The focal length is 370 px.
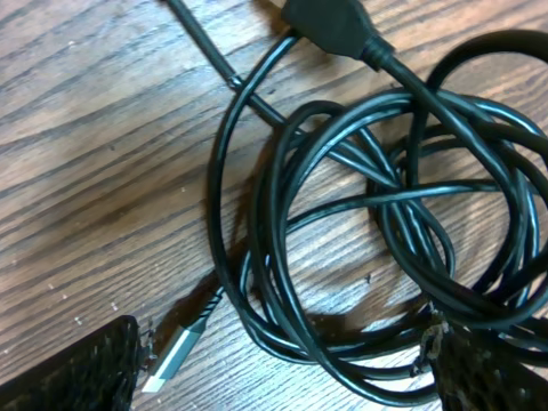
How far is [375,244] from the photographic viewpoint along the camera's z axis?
151 millimetres

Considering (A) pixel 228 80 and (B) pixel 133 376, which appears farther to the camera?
(A) pixel 228 80

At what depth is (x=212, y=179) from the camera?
0.428 feet

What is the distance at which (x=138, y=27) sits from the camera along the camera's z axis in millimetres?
120

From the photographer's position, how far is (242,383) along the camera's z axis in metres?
0.151

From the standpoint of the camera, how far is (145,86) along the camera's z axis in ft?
0.405

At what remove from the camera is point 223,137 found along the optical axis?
128mm

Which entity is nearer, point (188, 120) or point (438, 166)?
point (188, 120)

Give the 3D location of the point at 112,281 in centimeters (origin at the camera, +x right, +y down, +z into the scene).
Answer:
(-5.7, 2.7, 13.3)

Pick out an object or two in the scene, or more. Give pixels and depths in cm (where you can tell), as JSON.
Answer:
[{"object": "silver-tipped plug", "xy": [171, 364], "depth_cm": 13.6}, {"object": "cables", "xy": [404, 200]}, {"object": "thick black plug", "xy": [331, 23], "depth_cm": 10.6}]

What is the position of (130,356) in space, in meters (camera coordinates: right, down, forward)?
(-0.035, 0.037, 0.093)

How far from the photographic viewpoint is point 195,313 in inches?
5.37

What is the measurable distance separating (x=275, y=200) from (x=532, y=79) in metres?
0.126

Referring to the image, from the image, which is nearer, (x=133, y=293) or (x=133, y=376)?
(x=133, y=376)

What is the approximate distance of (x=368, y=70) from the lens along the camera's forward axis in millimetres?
137

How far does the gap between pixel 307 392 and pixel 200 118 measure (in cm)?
12.1

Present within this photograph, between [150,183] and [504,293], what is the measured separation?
0.121 m

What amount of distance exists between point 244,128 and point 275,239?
1.68 inches
